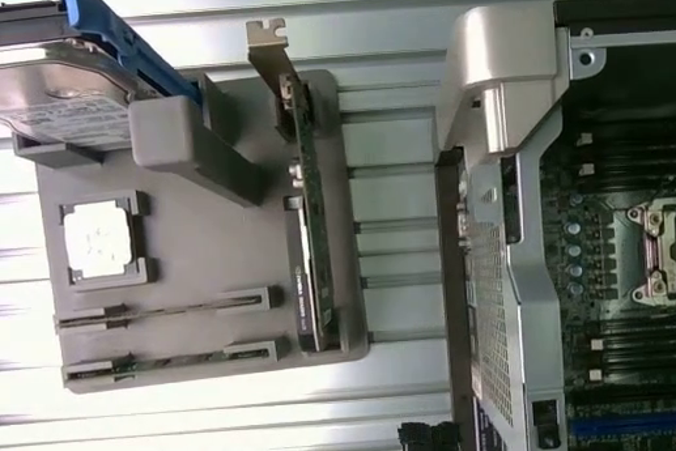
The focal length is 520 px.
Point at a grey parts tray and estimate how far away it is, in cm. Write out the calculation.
Location: (217, 251)
Opposite edges: (47, 250), (351, 213)
Size in pixels = √((351 − 47)² + (250 − 213)²) = 306 px
Physical size ≈ 21.7 cm
Distance = focal length × physical size / size in pixels = 520 × 21.7 / 306 = 36.9 cm
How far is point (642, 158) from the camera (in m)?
0.35
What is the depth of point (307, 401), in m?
0.37
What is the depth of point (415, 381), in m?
0.37
